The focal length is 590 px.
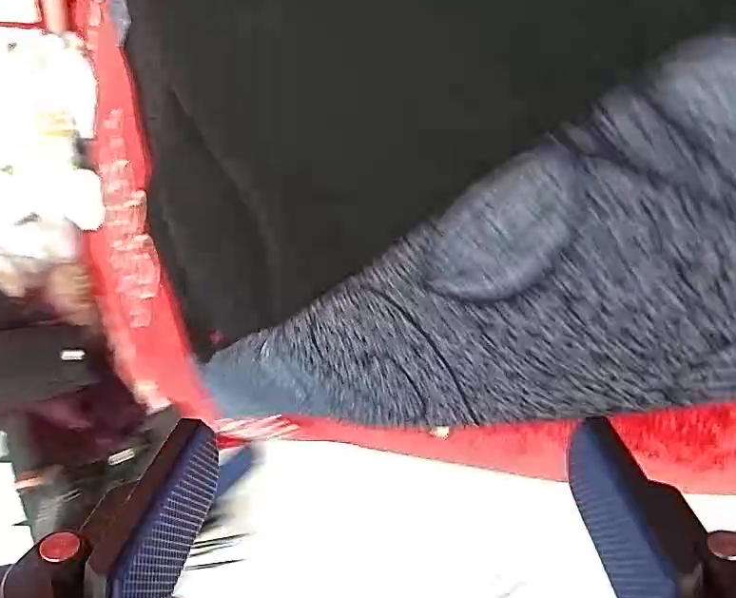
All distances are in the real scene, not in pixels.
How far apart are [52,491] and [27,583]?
0.788 feet

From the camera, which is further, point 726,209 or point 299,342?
point 299,342

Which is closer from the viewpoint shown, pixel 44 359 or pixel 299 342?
pixel 299 342

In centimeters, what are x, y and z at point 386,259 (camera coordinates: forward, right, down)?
(14.2, 0.4, -1.0)

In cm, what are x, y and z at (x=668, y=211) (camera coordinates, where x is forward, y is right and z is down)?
(7.8, 4.4, -1.3)

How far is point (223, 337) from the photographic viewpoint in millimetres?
275

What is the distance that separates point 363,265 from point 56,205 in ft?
1.94

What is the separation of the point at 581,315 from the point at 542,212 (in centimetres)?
2.0

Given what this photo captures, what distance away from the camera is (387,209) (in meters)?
0.14

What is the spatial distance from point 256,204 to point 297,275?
2.9 centimetres

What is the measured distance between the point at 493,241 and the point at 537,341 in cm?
2.2

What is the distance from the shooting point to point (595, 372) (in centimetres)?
10.6

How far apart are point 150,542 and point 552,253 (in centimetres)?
8.2

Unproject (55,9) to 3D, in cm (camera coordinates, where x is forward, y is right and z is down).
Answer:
(52.0, -34.6, -31.1)

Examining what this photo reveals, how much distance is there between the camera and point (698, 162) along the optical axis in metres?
0.07

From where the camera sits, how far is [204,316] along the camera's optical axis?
289mm

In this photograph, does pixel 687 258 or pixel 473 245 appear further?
pixel 473 245

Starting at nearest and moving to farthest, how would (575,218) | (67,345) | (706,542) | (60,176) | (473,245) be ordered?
1. (706,542)
2. (575,218)
3. (473,245)
4. (60,176)
5. (67,345)

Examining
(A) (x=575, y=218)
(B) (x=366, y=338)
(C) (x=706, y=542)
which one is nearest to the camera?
(C) (x=706, y=542)

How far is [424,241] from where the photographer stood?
0.420ft

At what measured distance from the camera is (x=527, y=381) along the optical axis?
0.12 m

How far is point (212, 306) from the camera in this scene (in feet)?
0.90

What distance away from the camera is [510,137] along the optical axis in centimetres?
10.0
